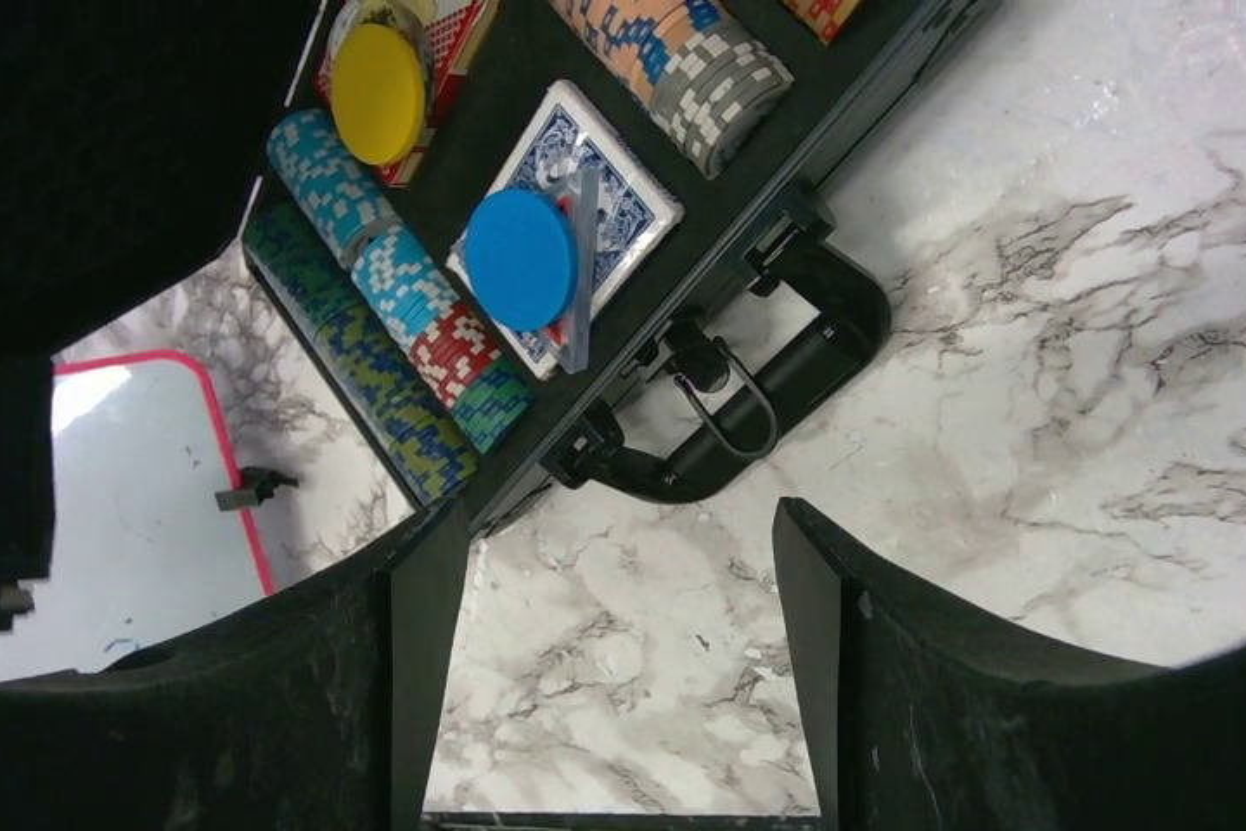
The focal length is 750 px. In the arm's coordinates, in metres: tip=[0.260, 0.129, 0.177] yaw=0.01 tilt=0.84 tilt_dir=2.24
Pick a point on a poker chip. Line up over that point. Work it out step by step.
Poker chip: at (708, 82)
Going straight down, the gripper lands at: (884, 381)
Gap right in the image ~ -0.035 m
Gap up in the image ~ 0.097 m
Image right, in the arm's axes = (cos(yaw), sin(yaw)) = (cos(0.01), sin(0.01)) = (1.000, 0.010)
Image up, in the arm's axes = (-sin(yaw), cos(yaw)) = (-0.010, 1.000)
Move = gap right * image right + gap up * image up = -0.035 * (1.000, 0.010) + 0.097 * (-0.010, 1.000) = (-0.036, 0.097) m
Target = tip + move = (0.260, 0.129) + (-0.036, 0.097) = (0.224, 0.226) m
Distance to move = sqrt((-0.036)**2 + 0.097**2) = 0.103 m
Lined up before the move (within 0.02 m)? 0.103 >= 0.02, so no
